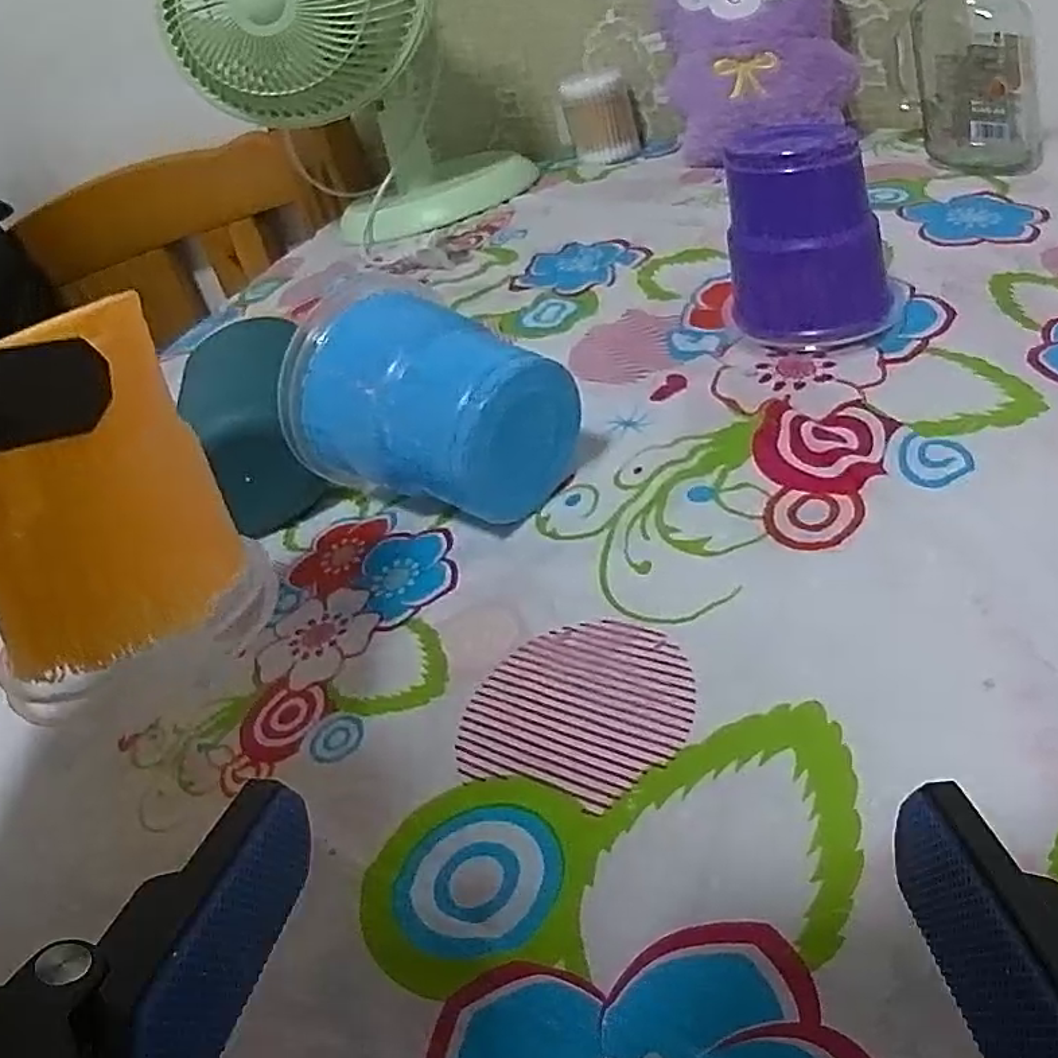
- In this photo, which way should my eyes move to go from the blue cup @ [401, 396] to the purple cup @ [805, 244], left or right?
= right
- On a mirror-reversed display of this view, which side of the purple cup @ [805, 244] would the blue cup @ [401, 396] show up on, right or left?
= right
